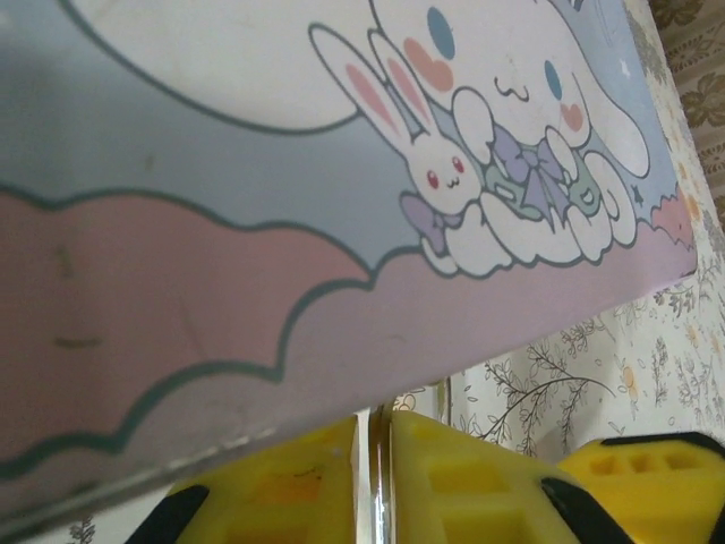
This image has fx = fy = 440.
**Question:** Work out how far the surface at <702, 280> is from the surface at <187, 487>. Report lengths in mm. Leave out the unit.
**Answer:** 471

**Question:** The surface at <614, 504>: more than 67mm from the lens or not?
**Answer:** yep

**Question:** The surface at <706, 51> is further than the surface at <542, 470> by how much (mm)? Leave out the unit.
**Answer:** 482

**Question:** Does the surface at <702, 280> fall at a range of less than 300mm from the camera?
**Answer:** nope

